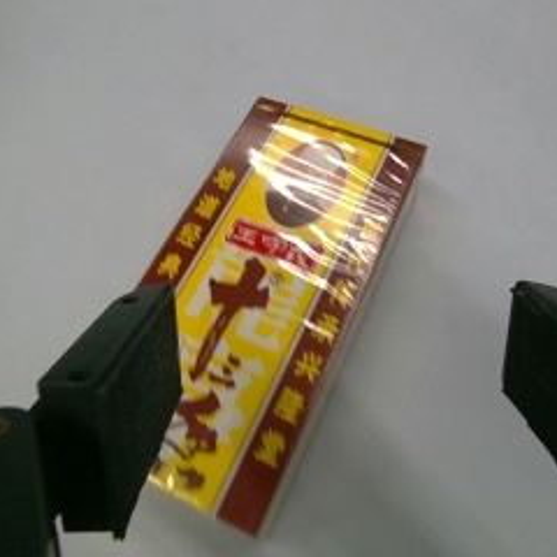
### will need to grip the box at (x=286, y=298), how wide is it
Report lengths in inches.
Approximately 2.4 in.

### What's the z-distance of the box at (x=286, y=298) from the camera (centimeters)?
Approximately 13.7 cm.

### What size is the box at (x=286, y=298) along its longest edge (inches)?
Approximately 4.7 in.

